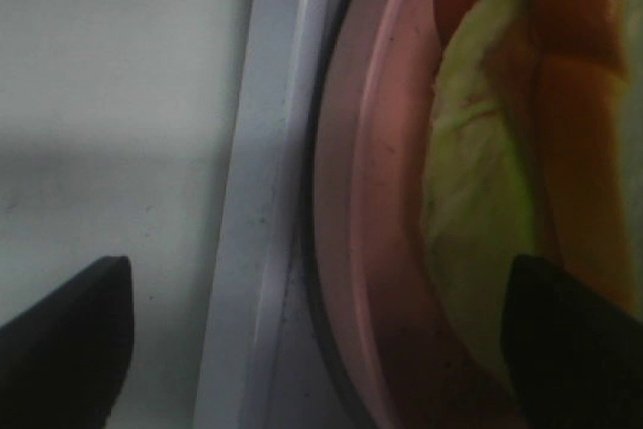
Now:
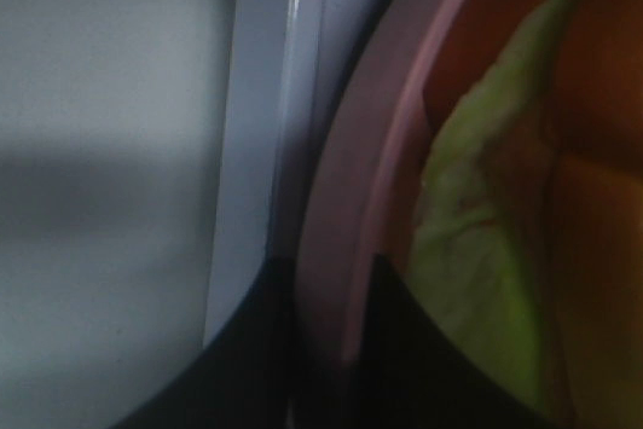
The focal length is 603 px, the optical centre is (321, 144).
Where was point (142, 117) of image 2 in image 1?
[186, 26]
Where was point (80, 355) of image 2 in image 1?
[128, 225]
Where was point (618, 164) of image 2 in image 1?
[580, 52]
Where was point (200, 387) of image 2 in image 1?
on the gripper
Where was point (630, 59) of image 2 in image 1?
out of view
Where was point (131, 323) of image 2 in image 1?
[170, 202]
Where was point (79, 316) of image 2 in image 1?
[128, 190]
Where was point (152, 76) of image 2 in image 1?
out of view
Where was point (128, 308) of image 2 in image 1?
[169, 189]
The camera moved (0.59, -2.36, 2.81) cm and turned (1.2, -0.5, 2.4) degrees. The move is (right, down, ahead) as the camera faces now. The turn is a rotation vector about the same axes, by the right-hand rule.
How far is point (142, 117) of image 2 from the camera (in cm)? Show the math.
Match in image 1: (186, 26)
Lens distortion: small
With the camera's turn undone = (186, 26) rotated by (-1.2, 0.5, -2.4) degrees = (187, 45)
Shift in y = 45 - 117 = -72 px
Pixels from centre = 45 - 144 = -99 px
Depth = (focal length * move down - pixels from centre * move ahead) / shift = (603 * (-2.36) - (-99) * 2.81) / (-72) = (-1423.08 - (-278.19)) / (-72) = -1144.89 / (-72) = 15.9 cm
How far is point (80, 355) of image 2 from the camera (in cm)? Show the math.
Match in image 1: (128, 225)
Lens distortion: small
With the camera's turn undone = (128, 225) rotated by (-1.2, 0.5, -2.4) degrees = (137, 246)
Shift in y = 246 - 355 = -109 px
Pixels from centre = 246 - 144 = 102 px
Depth = (focal length * move down - pixels from centre * move ahead) / shift = (603 * (-2.36) - 102 * 2.81) / (-109) = (-1423.08 - 286.62) / (-109) = -1709.7 / (-109) = 15.7 cm
